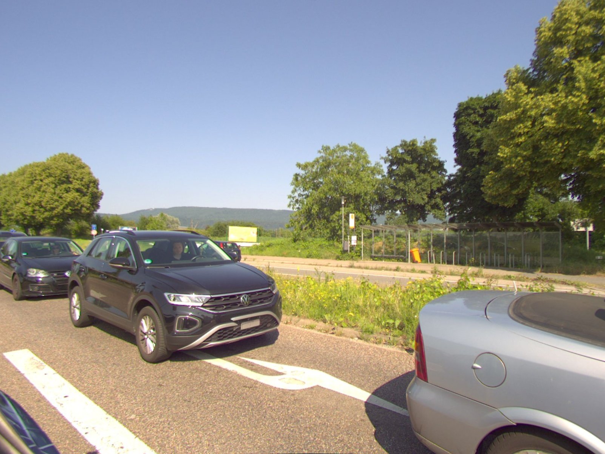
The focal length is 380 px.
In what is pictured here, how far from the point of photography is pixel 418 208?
3334 cm

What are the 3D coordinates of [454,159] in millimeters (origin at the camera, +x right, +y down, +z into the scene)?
(14618, -6236, 35626)

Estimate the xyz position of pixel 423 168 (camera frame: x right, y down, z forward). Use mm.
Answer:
(10491, -4884, 32298)

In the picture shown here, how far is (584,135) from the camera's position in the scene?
15703 mm

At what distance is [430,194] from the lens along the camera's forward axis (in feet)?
105

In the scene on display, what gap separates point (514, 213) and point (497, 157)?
8.35 meters

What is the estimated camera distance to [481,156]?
92.3ft

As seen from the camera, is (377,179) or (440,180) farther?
(377,179)

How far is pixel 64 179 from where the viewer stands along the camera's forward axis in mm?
69649

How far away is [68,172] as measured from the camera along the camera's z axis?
6977cm

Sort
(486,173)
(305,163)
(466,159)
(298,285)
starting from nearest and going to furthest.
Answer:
1. (298,285)
2. (486,173)
3. (466,159)
4. (305,163)

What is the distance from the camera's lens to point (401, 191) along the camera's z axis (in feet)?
108

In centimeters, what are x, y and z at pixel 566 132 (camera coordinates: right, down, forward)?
(1194, -415, 1657)

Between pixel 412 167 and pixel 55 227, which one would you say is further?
pixel 55 227

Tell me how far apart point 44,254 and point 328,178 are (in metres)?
25.6

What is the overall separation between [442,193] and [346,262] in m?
11.1

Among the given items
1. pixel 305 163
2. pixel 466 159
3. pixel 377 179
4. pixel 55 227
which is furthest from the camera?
pixel 55 227

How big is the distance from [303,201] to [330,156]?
5.08m

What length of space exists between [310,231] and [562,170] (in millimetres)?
20644

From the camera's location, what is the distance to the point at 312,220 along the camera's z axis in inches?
1353

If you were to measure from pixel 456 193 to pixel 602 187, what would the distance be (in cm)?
1583

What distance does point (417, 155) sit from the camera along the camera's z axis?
3141 centimetres

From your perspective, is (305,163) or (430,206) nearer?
(430,206)
